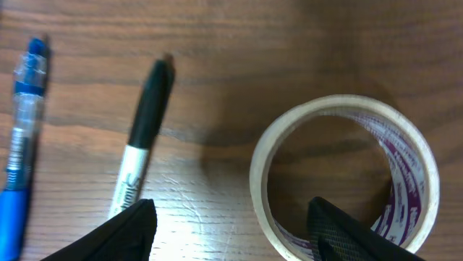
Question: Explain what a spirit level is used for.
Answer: A spirit level is used to check whether a surface is perfectly horizontal or vertical.

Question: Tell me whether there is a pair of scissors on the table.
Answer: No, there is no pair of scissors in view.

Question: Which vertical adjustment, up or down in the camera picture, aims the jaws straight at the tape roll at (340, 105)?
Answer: It has to go up to point at the tape roll at (340, 105).

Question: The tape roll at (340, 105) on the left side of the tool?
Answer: no

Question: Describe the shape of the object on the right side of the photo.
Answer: It is a hollow ring, like a short, open cylinder.

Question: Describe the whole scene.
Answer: A roll of tape sits on a brown wooden surface, with a black and white pen or marker and a blue pen to its left. Two dark gripper fingers reach in from the bottom edge of the photo.

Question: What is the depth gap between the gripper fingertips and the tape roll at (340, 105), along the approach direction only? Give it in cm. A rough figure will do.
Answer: 4 cm along the approach axis.

